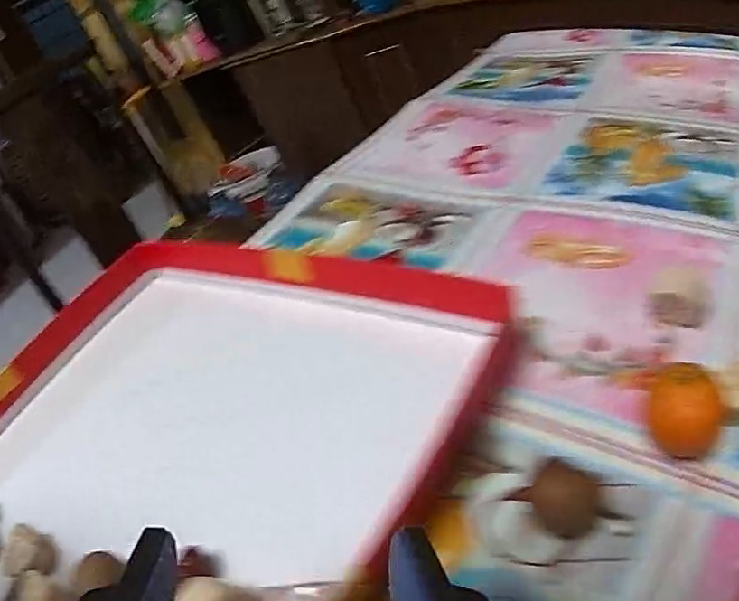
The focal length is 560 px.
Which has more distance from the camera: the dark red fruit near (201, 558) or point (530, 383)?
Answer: point (530, 383)
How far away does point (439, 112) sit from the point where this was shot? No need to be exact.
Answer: 461 millimeters
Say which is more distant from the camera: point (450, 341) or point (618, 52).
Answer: point (618, 52)
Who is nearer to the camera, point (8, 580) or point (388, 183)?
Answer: point (8, 580)
